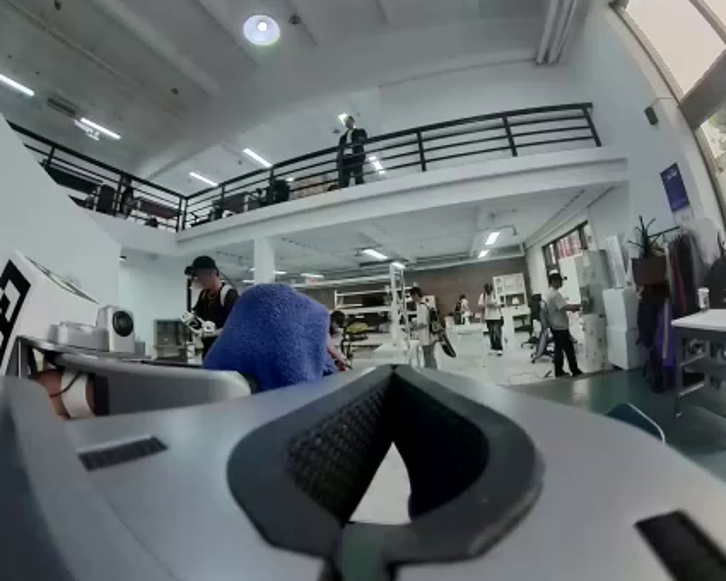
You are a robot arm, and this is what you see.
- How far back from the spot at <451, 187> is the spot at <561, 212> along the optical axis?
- 3.8ft.
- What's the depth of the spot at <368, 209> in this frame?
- 10.8ft.
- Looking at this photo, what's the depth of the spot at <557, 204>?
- 12.2ft.
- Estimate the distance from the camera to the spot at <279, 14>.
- 9.2ft.
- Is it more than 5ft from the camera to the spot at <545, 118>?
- Yes.
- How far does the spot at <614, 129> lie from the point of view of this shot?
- 6.4ft.
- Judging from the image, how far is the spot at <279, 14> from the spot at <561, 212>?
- 20.9ft.
